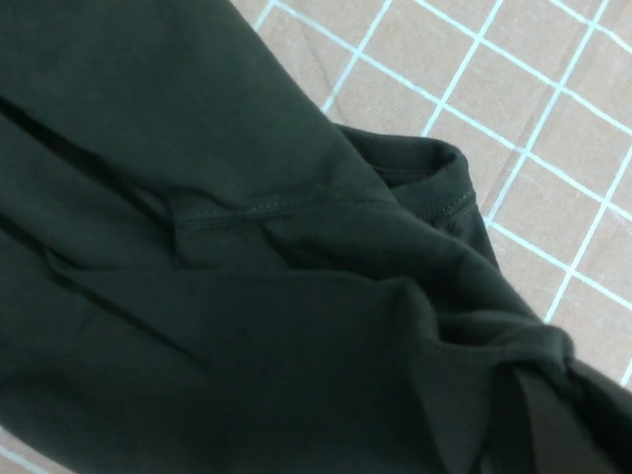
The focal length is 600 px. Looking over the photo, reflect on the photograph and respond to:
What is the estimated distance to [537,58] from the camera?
12.23 inches

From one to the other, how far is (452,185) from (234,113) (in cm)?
10.9

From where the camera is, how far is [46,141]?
0.27 m

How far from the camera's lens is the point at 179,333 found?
0.864 feet

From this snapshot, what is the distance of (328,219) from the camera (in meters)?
0.27

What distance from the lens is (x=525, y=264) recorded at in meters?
0.30

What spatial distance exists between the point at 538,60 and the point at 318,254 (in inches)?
6.16

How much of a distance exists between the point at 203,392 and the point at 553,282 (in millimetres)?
178

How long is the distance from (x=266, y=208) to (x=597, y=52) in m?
0.19

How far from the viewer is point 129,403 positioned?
0.26 metres

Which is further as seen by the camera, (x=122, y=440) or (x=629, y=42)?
(x=629, y=42)

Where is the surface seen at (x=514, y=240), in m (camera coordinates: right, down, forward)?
(0.099, 0.002, 0.297)

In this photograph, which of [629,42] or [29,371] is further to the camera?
[629,42]

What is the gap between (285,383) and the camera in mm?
260

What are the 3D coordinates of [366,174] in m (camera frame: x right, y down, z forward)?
(0.023, -0.029, 0.275)

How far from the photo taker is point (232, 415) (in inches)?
10.22

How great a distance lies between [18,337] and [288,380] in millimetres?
119

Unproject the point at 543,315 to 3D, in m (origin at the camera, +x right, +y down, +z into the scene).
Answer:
(0.112, 0.039, 0.294)

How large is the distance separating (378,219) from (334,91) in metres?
0.07

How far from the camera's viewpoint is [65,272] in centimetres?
26.5
